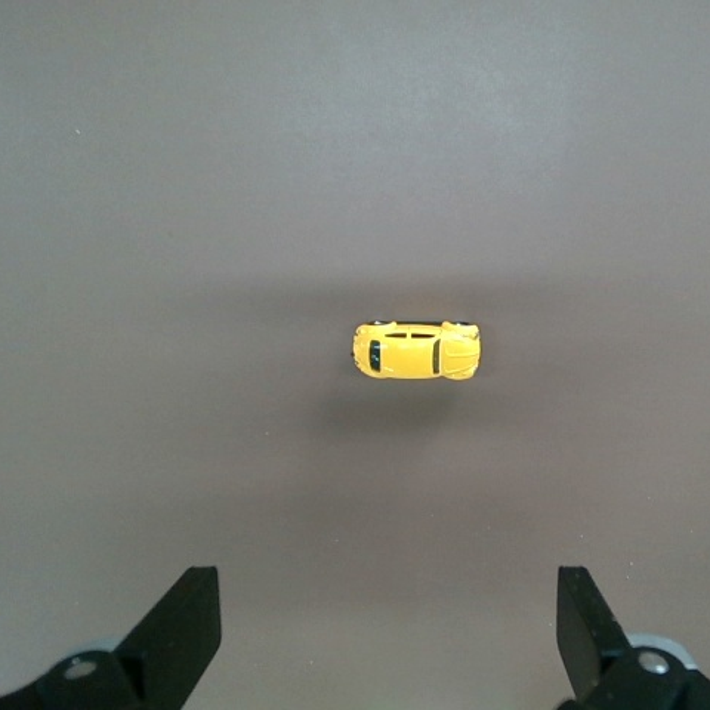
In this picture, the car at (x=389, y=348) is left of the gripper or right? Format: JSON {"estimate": "left"}
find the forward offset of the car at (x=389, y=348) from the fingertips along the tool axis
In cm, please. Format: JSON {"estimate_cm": 30.0}
